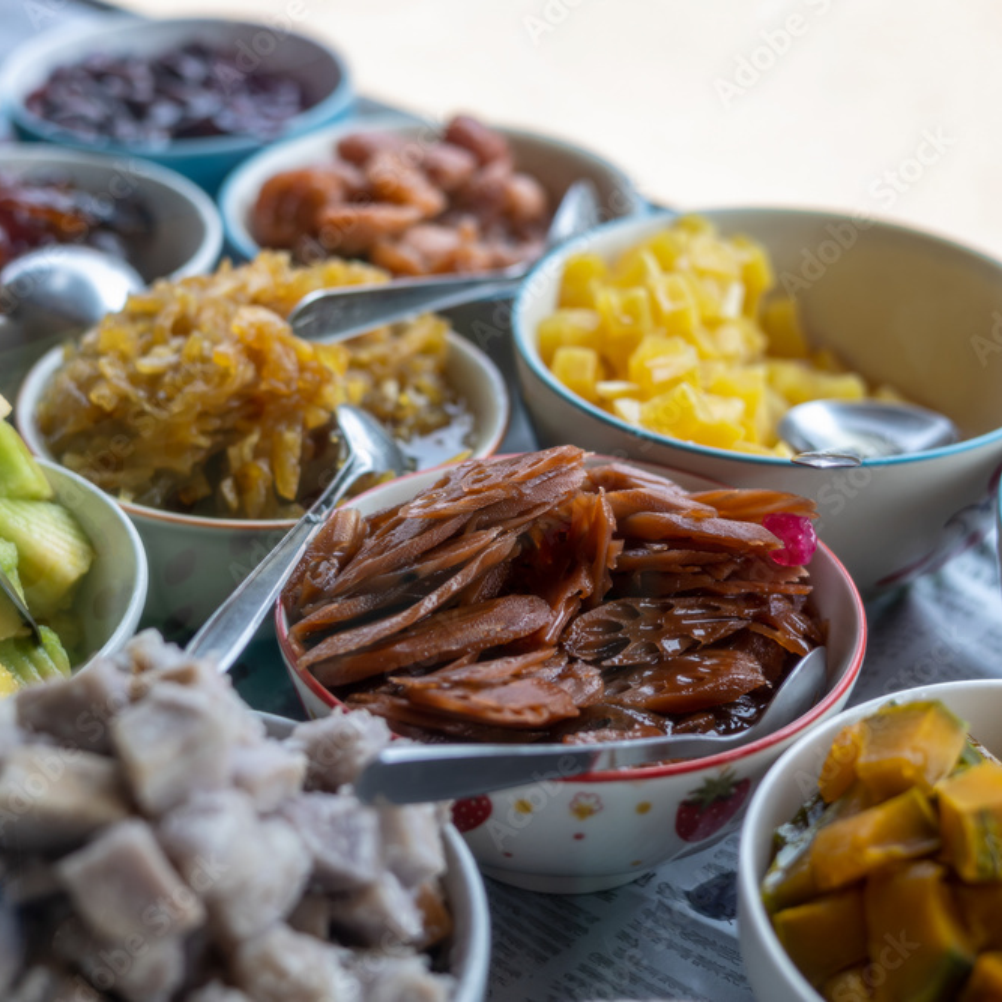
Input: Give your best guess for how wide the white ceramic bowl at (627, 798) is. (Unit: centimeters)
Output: About 11.8 cm across.
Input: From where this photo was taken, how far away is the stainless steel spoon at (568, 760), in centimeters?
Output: Estimated at 34.4 cm.
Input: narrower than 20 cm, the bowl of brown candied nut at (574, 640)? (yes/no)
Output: Yes.
